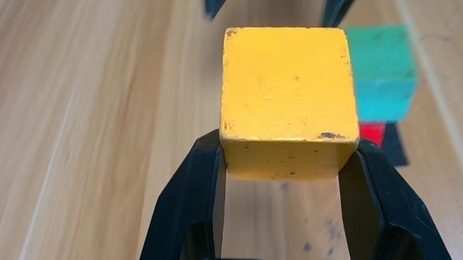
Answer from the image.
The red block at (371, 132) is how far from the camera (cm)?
approximately 22.5cm
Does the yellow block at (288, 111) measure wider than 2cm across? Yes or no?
yes
